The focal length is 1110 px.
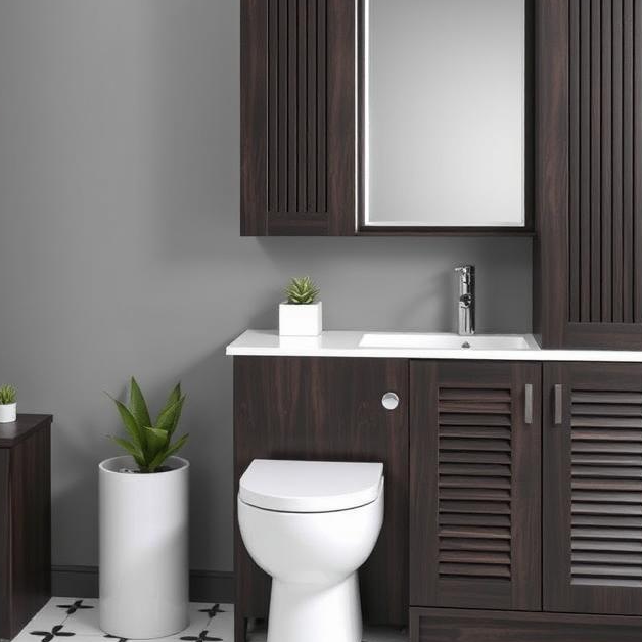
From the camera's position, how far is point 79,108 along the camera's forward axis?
3.39 metres

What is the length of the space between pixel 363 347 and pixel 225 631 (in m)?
0.92

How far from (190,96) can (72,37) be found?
42 cm

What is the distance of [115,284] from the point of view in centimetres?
343

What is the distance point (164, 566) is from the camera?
10.3 ft

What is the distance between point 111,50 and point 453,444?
1.58 m

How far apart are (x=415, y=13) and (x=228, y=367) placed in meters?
1.21

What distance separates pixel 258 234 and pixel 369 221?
35 centimetres

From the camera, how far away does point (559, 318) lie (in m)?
3.00

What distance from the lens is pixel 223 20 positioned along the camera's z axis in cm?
333

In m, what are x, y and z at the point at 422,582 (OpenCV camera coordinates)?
(0.27, 0.70, 3.02)

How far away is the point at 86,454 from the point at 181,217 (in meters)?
0.81

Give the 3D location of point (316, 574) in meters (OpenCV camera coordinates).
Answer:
(-0.01, 0.63, 2.79)

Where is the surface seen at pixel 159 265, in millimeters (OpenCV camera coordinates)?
(-500, -173, 3414)

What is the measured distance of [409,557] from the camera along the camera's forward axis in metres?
3.03

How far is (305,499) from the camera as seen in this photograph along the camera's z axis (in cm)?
270

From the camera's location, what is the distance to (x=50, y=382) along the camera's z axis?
3.47m

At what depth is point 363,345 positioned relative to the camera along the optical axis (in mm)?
3156
